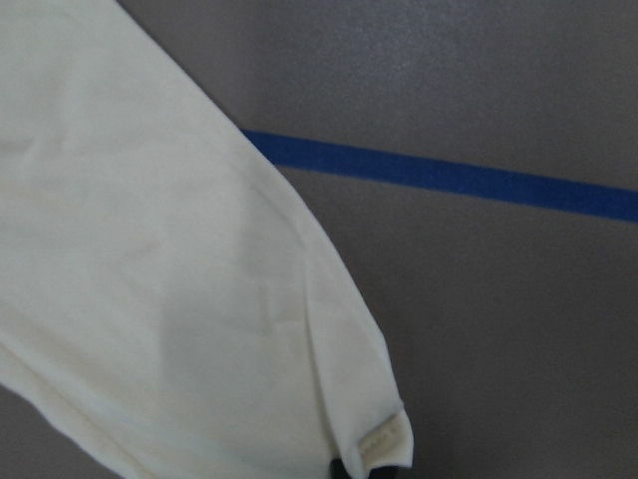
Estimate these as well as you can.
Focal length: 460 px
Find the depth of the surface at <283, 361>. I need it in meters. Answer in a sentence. In camera coordinates, the surface at <283, 361> has a depth of 0.156 m.
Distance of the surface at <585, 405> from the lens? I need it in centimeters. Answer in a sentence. The surface at <585, 405> lies at roughly 15.3 cm from the camera.
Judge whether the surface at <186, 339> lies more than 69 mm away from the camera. yes
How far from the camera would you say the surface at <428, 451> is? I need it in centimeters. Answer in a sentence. The distance from the camera to the surface at <428, 451> is 15.5 cm.
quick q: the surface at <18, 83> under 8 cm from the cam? no
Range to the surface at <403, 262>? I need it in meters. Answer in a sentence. In camera coordinates, the surface at <403, 262> has a depth of 0.155 m.
